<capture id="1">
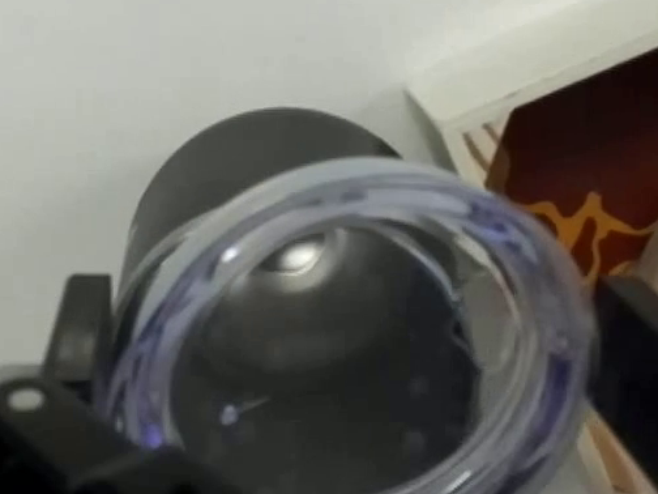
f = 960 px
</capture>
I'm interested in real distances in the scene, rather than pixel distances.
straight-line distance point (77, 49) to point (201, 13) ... 40 mm
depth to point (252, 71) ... 294 mm
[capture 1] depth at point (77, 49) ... 287 mm
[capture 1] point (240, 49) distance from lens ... 291 mm
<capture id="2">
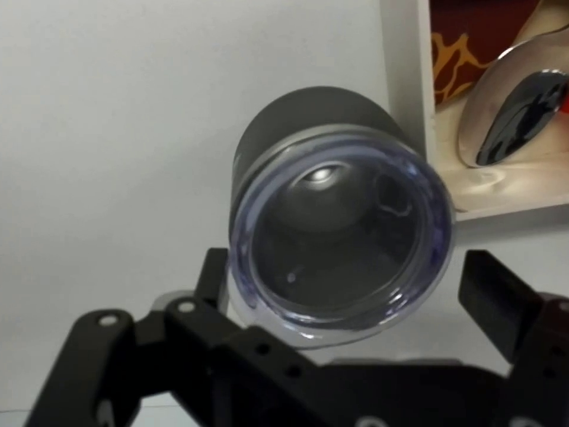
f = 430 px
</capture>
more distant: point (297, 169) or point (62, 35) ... Point (62, 35)
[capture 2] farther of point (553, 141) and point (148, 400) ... Point (148, 400)
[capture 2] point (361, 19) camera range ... 234 mm
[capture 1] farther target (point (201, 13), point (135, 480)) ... Point (201, 13)
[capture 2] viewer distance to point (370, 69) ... 244 mm
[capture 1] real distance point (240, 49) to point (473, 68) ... 68 mm
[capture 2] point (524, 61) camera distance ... 226 mm
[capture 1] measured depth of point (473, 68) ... 285 mm
